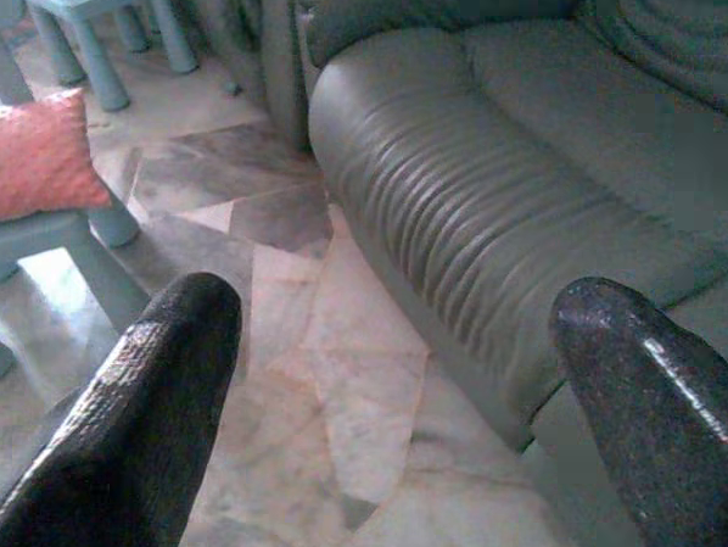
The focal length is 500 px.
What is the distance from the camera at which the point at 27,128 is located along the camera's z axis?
2.518ft

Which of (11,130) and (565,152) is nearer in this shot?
(565,152)

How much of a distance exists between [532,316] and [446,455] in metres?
0.433

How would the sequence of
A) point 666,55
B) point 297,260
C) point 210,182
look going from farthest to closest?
point 210,182 > point 297,260 > point 666,55

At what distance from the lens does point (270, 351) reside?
95.3cm

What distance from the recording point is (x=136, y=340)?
71 mm

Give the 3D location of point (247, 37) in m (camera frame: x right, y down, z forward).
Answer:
(-0.268, -0.544, 1.131)

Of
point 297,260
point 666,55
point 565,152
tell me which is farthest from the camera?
point 297,260

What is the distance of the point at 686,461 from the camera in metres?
0.065

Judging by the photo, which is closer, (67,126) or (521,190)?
(521,190)

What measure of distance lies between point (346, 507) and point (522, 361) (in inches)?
17.37

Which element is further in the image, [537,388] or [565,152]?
[565,152]

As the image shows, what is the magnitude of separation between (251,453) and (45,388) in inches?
16.42

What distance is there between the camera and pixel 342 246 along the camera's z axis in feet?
3.669

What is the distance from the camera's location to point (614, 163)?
0.620 metres

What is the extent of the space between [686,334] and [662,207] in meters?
0.584

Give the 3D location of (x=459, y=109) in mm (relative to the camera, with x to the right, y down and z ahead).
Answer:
(129, -222, 664)

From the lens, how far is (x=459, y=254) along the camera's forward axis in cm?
55.5

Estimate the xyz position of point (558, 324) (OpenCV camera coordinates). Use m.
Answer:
(0.039, 0.010, 0.100)

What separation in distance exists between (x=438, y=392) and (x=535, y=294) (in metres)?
0.455

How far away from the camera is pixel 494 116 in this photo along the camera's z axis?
67.1 centimetres

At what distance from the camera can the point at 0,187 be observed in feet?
2.347

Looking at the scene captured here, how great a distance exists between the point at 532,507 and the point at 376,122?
0.634 meters
